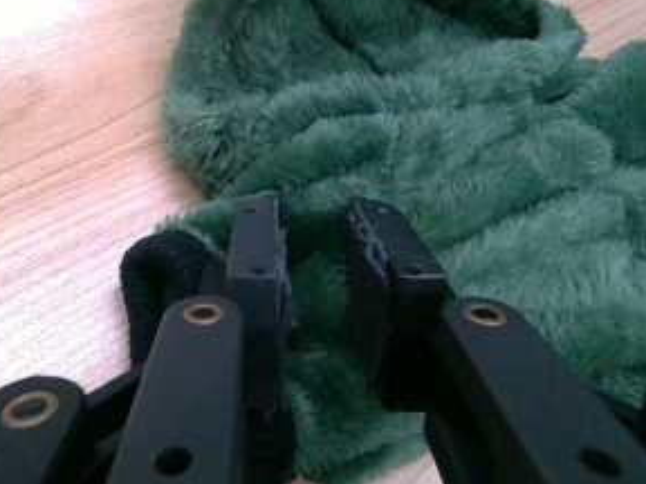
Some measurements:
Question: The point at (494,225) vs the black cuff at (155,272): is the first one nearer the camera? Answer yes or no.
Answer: No

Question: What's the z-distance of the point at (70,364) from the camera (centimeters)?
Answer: 9 centimeters

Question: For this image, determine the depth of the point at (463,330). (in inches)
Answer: 3 inches

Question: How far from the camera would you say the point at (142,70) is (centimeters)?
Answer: 12 centimeters

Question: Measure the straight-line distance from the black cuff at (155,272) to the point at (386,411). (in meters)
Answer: 0.05 meters

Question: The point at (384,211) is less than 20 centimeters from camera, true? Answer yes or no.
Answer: Yes

